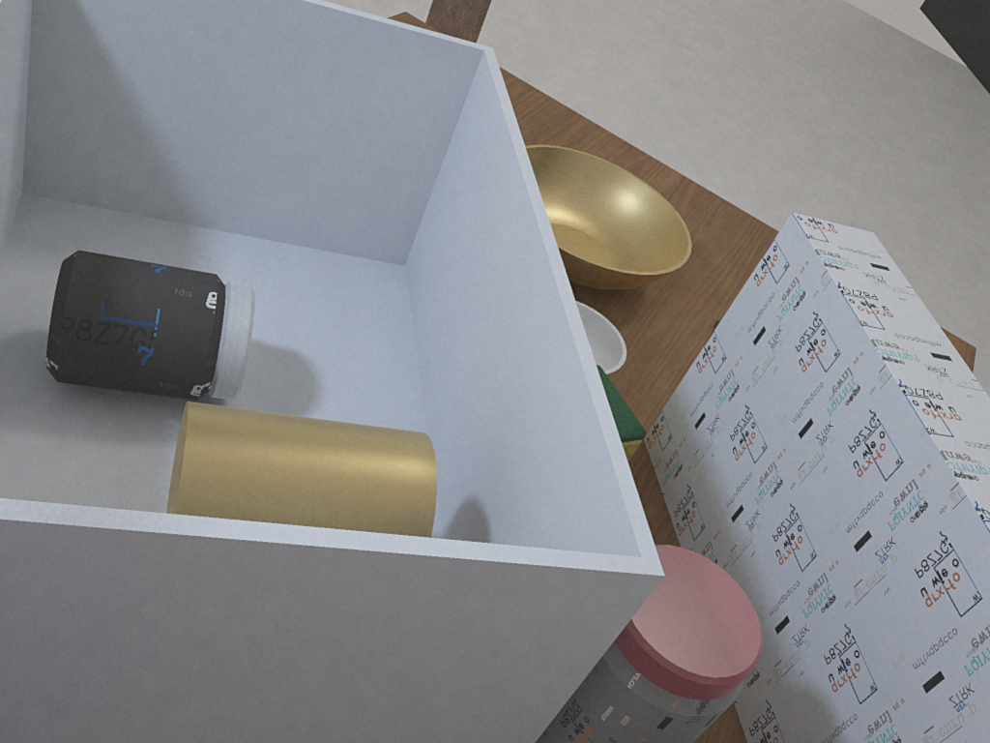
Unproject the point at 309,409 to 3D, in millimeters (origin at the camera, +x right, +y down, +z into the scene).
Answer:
(-105, 22, 560)

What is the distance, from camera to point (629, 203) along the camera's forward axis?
820 mm

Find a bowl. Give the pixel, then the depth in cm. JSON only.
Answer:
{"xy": [607, 221], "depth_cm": 82.1}

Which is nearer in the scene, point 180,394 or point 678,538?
point 180,394

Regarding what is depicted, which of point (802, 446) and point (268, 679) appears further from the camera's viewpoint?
point (802, 446)

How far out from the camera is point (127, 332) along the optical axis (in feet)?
1.571

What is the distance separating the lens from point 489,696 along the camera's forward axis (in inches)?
14.48

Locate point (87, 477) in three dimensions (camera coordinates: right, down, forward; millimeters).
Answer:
(-197, 51, 476)

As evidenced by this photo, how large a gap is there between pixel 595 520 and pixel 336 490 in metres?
0.109

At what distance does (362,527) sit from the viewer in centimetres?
40.8

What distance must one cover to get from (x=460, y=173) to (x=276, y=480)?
0.877ft

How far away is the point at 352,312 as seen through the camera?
635 mm

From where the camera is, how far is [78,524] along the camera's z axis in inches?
10.46

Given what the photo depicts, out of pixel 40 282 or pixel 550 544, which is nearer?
pixel 550 544

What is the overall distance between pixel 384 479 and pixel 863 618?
223mm

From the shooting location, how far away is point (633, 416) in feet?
2.001

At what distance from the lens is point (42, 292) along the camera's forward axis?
553mm

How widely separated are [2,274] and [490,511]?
312 millimetres
